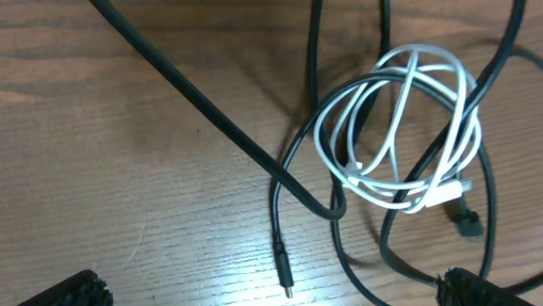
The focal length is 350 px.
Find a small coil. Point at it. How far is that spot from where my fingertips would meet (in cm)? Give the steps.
Where the fingertips would meet: pixel (271, 290), depth ≈ 9.5 cm
Small coil: pixel (435, 189), depth ≈ 16.9 cm
Forward = object depth - fingertip depth = 16.9 - 9.5 = 7.4 cm
Right of the fingertips ≈ 8.0 cm
Down from the fingertips ≈ -2.3 cm
Straight-line distance = √(forward² + right² + down²) = √(7.4² + 8.0² + (-2.3)²) = 11.1 cm
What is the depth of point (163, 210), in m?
0.20
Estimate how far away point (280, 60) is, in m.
0.20
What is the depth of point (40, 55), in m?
0.18
